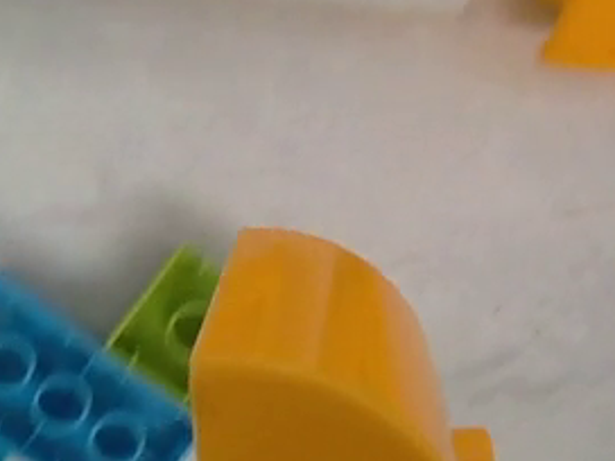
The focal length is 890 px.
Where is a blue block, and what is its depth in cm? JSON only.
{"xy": [16, 378], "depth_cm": 20.8}
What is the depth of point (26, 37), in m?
0.228
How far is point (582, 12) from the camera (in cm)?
22.2
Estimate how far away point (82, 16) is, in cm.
23.2
